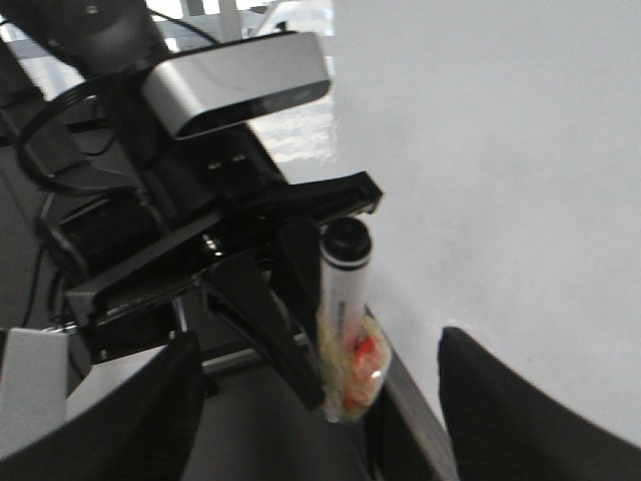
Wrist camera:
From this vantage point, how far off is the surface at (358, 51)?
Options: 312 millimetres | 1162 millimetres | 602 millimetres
602 millimetres
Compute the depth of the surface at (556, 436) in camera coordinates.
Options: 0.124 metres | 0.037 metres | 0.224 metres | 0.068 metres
0.068 metres
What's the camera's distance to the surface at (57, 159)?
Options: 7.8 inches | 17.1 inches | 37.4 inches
17.1 inches
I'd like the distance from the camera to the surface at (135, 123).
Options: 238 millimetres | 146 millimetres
238 millimetres
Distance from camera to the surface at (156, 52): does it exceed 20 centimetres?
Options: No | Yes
Yes
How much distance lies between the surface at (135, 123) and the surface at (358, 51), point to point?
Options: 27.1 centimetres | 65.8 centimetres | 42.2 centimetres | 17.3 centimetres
42.2 centimetres
